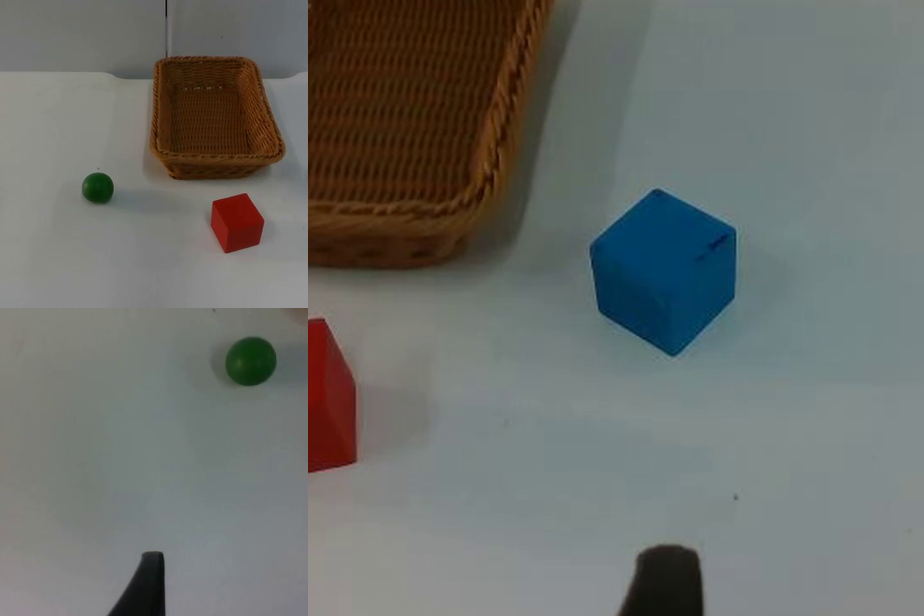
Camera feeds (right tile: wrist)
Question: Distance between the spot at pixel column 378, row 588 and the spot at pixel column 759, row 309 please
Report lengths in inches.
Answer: approx 9 inches

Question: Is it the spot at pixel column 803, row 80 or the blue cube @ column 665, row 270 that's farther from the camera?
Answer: That's the spot at pixel column 803, row 80.

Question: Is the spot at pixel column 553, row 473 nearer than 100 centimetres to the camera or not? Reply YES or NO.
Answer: YES

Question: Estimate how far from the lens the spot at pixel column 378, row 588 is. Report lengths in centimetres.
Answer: That's 43 centimetres.

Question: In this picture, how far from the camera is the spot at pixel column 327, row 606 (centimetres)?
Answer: 43 centimetres from the camera.

